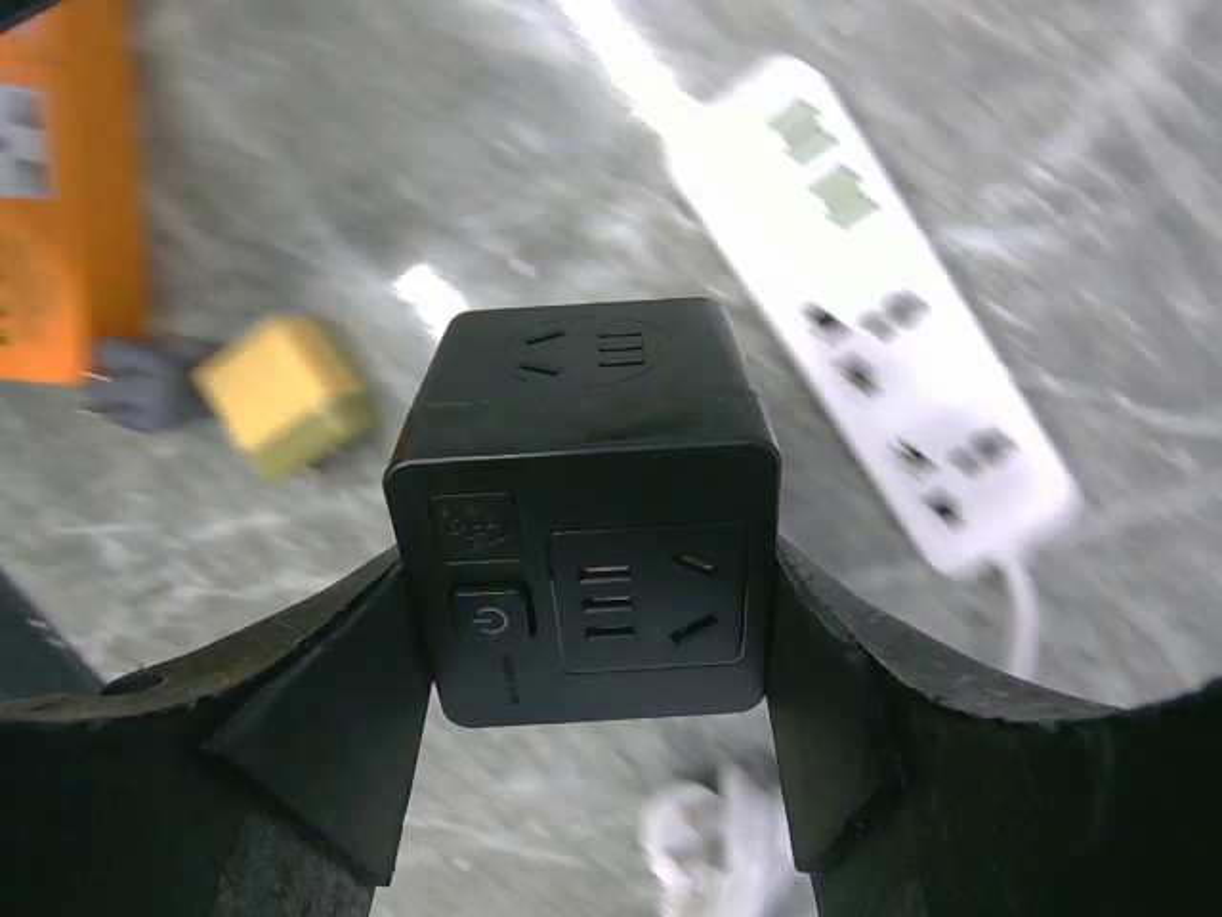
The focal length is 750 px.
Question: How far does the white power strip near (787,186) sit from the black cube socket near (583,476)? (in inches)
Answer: 5.6

